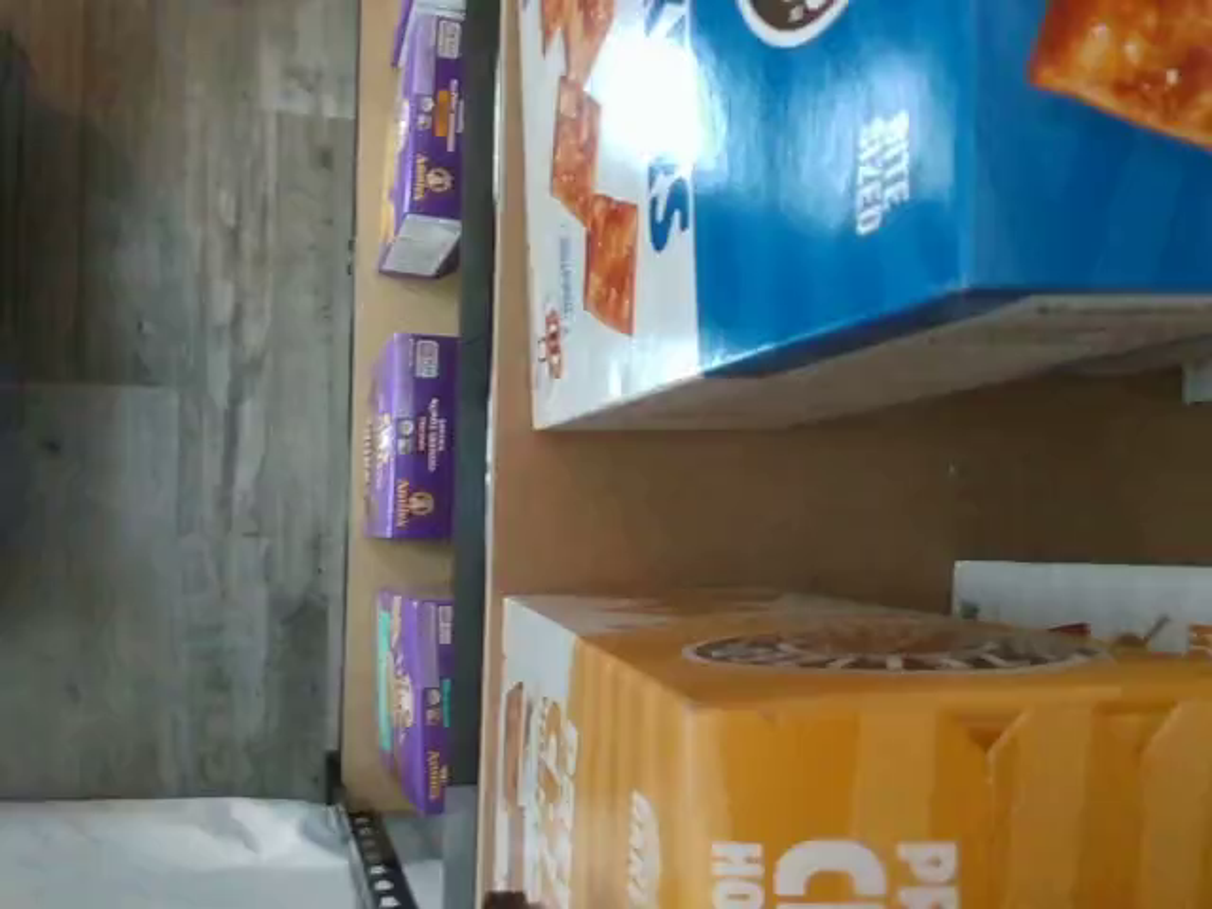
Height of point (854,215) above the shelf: 18.8cm
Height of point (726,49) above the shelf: 14.9cm
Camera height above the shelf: 31.6cm
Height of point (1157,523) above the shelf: 0.0cm
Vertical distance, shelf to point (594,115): 7.8cm
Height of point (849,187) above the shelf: 18.6cm
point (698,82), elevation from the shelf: 13.7cm
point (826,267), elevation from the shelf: 18.0cm
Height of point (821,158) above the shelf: 17.9cm
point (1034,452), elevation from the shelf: 0.0cm
